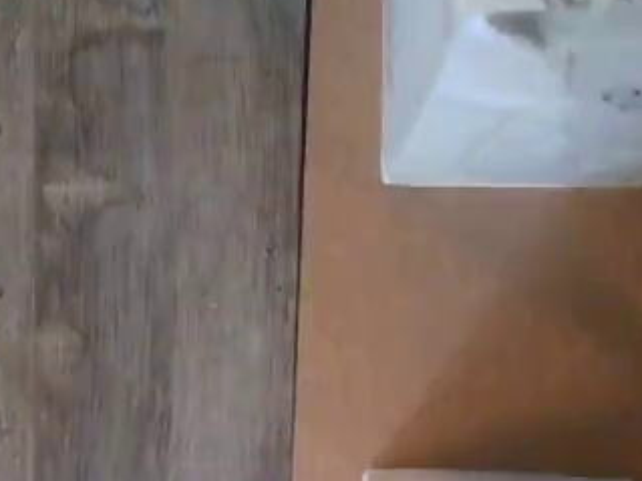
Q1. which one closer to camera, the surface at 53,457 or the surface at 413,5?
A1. surface at 413,5

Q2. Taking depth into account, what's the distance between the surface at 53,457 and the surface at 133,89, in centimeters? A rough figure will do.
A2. 11

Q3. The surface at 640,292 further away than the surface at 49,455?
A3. No

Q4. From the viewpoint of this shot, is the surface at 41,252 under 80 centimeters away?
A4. Yes

